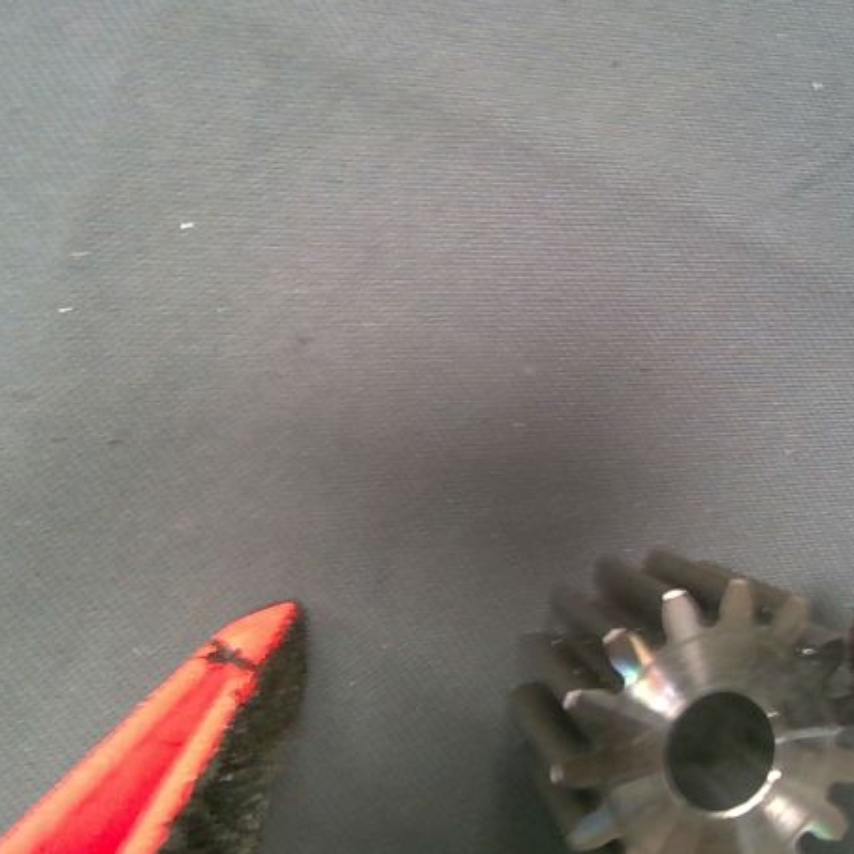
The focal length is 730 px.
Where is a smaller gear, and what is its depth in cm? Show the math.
Position in the image: (704, 751)
Endpoints: (540, 759), (847, 694)
Apparent size = sqrt((847 - 540)^2 + (759 - 694)^2) = 314 px
Real size ≈ 3.9 cm
Depth = focal length * real size / apparent size = 730 * 3.9 / 314 = 9.1 cm
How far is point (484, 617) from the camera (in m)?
0.108
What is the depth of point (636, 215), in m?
0.111
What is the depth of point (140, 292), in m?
0.097
